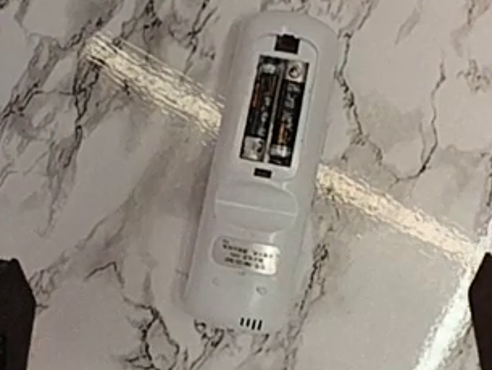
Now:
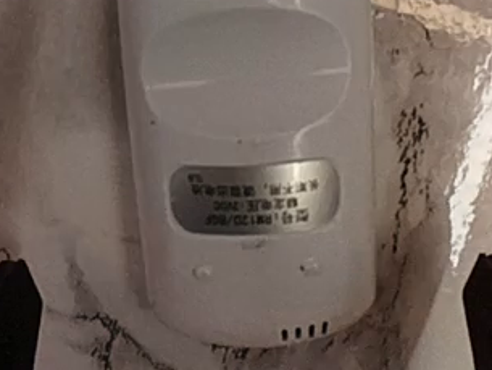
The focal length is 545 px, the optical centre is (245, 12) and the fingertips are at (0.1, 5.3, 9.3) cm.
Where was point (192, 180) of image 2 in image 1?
[224, 242]
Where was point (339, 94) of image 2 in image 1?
[290, 223]
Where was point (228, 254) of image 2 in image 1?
[229, 275]
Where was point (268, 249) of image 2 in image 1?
[246, 277]
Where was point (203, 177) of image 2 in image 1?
[229, 241]
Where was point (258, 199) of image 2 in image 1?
[248, 255]
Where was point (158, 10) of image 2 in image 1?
[228, 175]
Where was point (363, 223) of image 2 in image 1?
[287, 284]
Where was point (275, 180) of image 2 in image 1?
[256, 249]
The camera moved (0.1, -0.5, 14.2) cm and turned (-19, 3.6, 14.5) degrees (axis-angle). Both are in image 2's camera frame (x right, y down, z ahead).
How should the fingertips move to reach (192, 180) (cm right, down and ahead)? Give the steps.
In image 1: (224, 242)
Lens distortion: too large to triangulate
Depth by eye ≈ 8.5 cm
Right of the camera = (x - centre x) × depth / focal length = (192 - 245) × 8.5 / 545 = -0.8 cm
Down from the camera = (y - centre y) × depth / focal length = (180 - 12) × 8.5 / 545 = 2.6 cm
Offset = (right, down, depth) - fingertips = (-0.8, 2.6, 8.5) - (0.1, 5.3, 9.3) = (-0.9, -2.7, -0.8) cm
Between the fingers? no
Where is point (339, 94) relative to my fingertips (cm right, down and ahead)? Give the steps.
In image 1: (290, 223)
Lens distortion: too large to triangulate
Depth by eye ≈ 8.6 cm
Right of the camera = (x - centre x) × depth / focal length = (339 - 245) × 8.6 / 545 = 1.5 cm
Down from the camera = (y - centre y) × depth / focal length = (94 - 12) × 8.6 / 545 = 1.3 cm
Offset = (right, down, depth) - fingertips = (1.5, 1.3, 8.6) - (0.1, 5.3, 9.3) = (1.4, -4.0, -0.7) cm
Between the fingers? no
